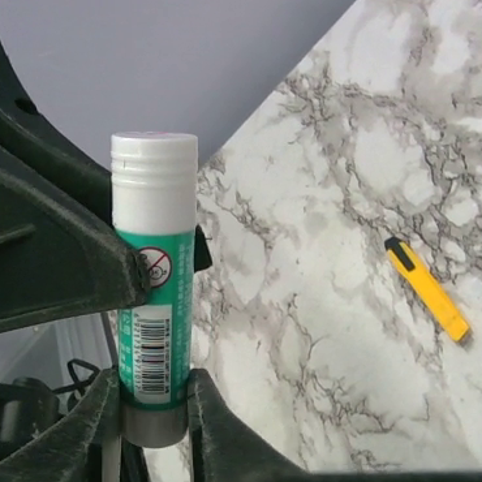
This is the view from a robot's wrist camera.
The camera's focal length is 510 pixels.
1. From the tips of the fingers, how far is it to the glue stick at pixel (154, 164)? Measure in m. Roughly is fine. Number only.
0.06
